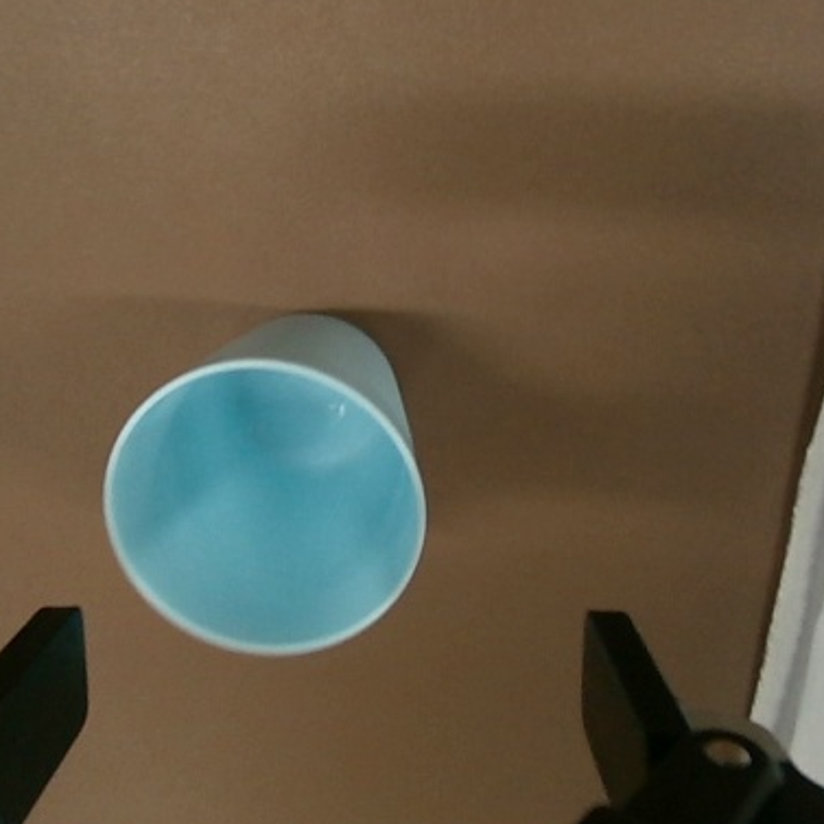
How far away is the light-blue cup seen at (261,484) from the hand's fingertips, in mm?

115 millimeters.

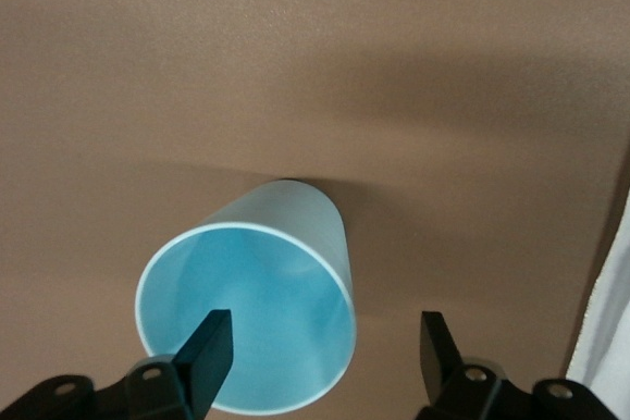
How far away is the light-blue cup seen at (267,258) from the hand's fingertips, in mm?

75 millimeters.

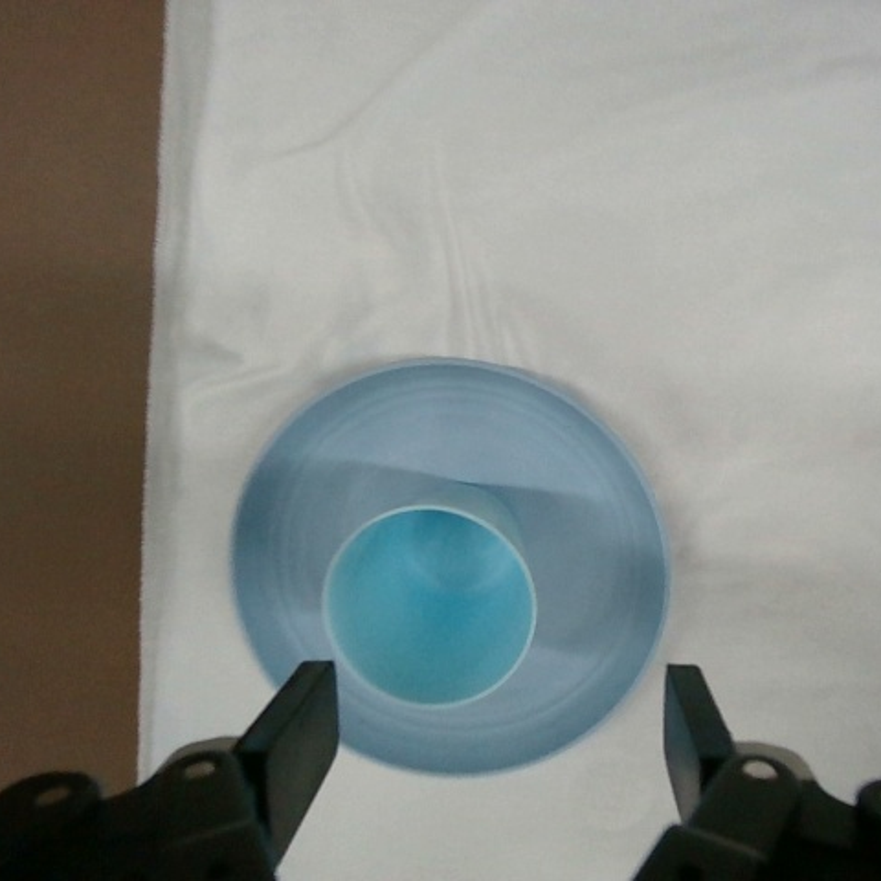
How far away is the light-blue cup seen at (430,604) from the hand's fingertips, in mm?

154 millimeters.

